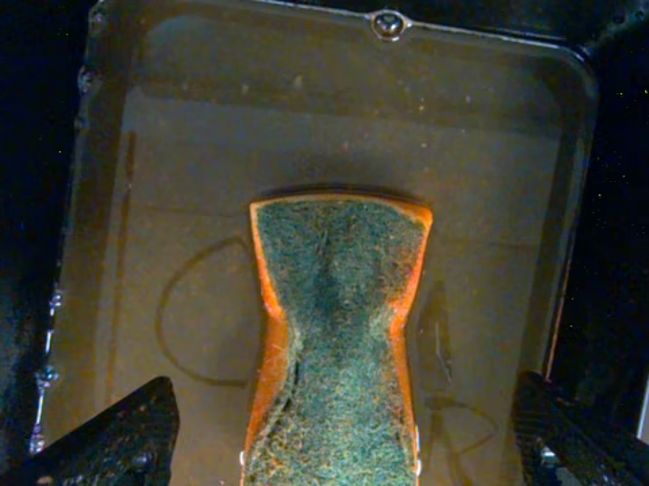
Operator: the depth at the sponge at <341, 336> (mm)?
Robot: 125 mm
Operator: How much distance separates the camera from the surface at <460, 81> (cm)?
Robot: 14.8 cm
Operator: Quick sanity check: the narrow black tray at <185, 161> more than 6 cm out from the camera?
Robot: yes
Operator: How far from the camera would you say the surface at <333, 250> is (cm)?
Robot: 12.4 cm
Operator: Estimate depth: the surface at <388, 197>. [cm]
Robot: 15.1 cm
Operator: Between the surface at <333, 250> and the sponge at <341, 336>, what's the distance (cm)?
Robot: 2.5 cm
